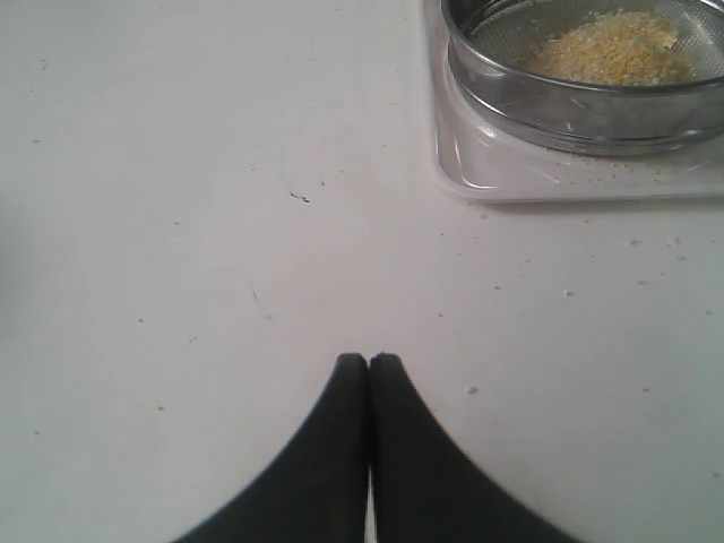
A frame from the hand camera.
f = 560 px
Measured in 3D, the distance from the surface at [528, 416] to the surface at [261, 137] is 230 millimetres.
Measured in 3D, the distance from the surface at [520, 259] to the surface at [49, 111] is 328 millimetres.
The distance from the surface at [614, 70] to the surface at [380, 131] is 141 millimetres.
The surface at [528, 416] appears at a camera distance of 221 millimetres.
